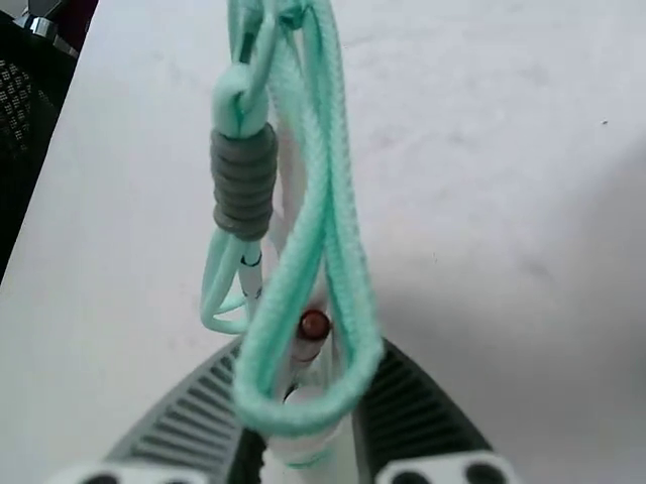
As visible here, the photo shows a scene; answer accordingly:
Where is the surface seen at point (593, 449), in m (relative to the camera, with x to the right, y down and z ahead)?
(0.113, 0.086, 0.191)

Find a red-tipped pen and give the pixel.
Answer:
[314,325]

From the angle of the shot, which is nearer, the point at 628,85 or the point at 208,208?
the point at 628,85

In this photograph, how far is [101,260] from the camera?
352 millimetres

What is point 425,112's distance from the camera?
0.804ft

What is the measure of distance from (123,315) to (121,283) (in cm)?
2.3

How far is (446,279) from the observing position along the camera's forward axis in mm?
228

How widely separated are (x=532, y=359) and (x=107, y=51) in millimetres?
379

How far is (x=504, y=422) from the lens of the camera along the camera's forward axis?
8.21 inches

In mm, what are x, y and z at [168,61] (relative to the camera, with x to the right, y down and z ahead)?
(-115, -136, 338)

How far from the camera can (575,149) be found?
20.9 cm

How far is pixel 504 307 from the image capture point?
0.214 metres

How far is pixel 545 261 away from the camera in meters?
0.208

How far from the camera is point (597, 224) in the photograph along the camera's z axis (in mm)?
201

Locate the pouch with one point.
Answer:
(304, 253)

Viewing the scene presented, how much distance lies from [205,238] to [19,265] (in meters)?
0.213

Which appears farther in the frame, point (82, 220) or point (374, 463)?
point (82, 220)

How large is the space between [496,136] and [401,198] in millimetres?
55

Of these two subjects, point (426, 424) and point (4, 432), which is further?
point (4, 432)
